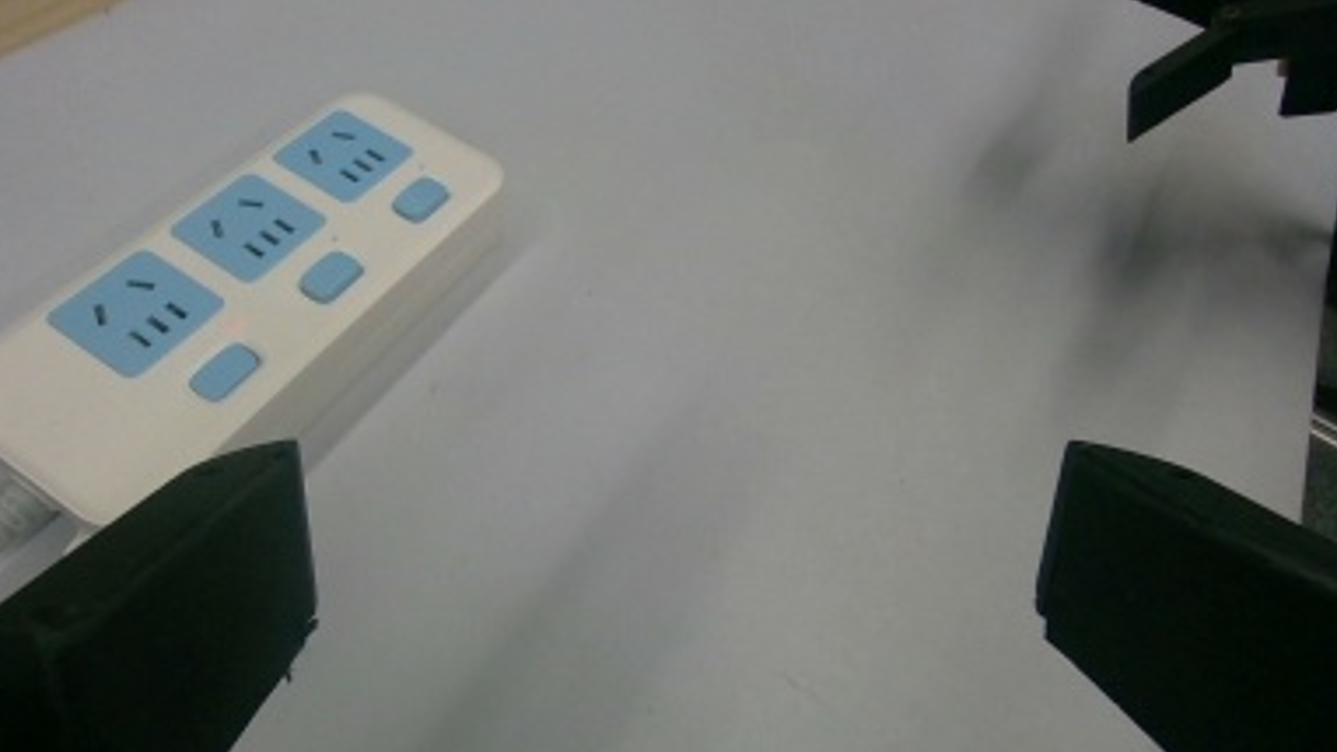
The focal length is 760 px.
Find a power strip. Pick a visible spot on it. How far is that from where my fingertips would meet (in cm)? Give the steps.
Where the fingertips would meet: at (670, 467), depth ≈ 11.4 cm
Power strip: at (239, 288), depth ≈ 22.1 cm
Ahead = object depth - fingertip depth = 22.1 - 11.4 = 10.7 cm
Right of the fingertips ≈ -11.7 cm
Down from the fingertips ≈ -4.5 cm
Straight-line distance = √(ahead² + right² + down²) = √(10.7² + (-11.7)² + (-4.5)²) = 16.5 cm
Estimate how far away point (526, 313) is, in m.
0.270
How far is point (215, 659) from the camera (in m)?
0.069
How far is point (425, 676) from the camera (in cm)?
20.6
